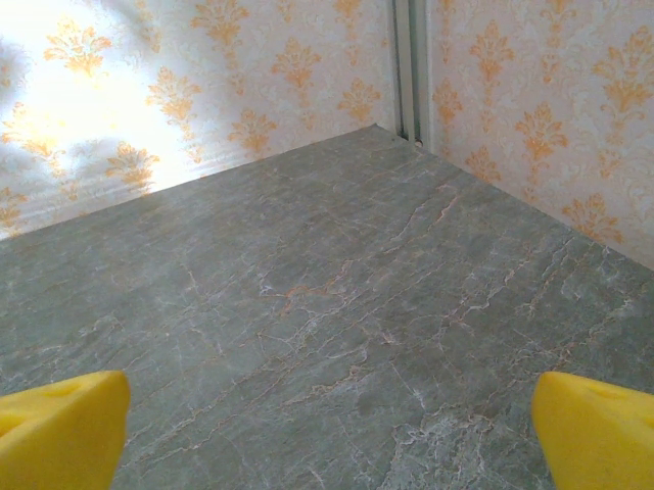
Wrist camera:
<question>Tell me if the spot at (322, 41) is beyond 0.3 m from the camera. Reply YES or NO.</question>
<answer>YES.</answer>
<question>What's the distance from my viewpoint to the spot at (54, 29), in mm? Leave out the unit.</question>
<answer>372</answer>
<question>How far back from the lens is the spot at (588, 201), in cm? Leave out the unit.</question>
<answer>33</answer>
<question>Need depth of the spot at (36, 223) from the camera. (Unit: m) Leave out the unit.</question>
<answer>0.44</answer>
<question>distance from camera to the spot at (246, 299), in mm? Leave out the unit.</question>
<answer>286</answer>
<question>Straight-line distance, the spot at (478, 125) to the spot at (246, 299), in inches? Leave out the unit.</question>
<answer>12</answer>
